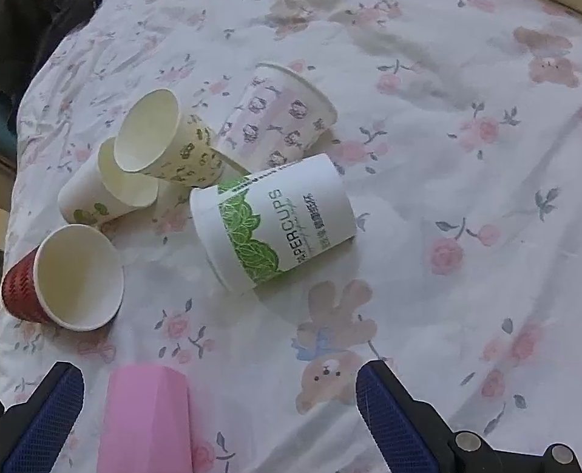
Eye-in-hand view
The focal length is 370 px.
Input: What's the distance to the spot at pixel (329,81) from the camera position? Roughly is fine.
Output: It's roughly 0.30m from the lens.
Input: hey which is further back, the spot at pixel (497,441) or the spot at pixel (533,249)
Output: Probably the spot at pixel (533,249).
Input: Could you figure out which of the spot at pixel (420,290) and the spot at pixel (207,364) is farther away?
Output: The spot at pixel (207,364) is further.
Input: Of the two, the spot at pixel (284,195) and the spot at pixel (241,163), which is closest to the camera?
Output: The spot at pixel (284,195) is the nearer one.
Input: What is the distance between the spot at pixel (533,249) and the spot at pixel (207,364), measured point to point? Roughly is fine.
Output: About 0.22m, straight-line.
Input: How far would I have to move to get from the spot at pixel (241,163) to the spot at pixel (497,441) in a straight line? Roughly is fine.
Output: Just about 0.22m.
